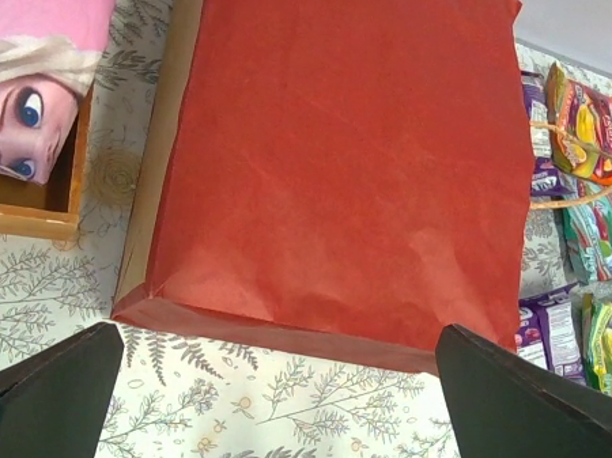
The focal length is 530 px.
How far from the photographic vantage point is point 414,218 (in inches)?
13.28

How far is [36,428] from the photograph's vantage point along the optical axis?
9.6cm

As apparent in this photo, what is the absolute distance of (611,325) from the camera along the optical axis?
60.6 cm

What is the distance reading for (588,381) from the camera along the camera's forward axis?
0.579m

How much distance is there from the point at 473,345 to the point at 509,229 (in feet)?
0.926

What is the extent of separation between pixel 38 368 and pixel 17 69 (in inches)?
9.08

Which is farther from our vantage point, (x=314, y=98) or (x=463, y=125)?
(x=463, y=125)

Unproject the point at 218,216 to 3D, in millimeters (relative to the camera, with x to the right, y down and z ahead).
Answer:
(-45, -6, 269)

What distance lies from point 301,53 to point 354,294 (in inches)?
5.74

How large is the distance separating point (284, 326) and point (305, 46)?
6.59 inches

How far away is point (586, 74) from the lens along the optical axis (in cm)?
74.3

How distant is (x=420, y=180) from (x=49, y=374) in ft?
0.923

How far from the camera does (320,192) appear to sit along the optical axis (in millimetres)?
305

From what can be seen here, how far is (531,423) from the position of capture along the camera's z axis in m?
0.093

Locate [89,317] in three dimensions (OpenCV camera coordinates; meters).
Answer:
(-0.145, 0.059, 0.344)

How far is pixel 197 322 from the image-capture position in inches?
12.00

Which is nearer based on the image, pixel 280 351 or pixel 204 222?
pixel 204 222

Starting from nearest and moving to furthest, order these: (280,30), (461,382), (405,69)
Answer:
1. (461,382)
2. (280,30)
3. (405,69)

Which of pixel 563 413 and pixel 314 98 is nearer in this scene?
pixel 563 413

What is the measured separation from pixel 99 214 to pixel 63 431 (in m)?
0.277

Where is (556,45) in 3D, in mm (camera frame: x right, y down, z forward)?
(324, -236, 706)

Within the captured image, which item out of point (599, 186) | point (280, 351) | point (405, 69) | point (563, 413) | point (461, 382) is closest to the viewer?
point (563, 413)

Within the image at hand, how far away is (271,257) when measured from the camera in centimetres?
28.0
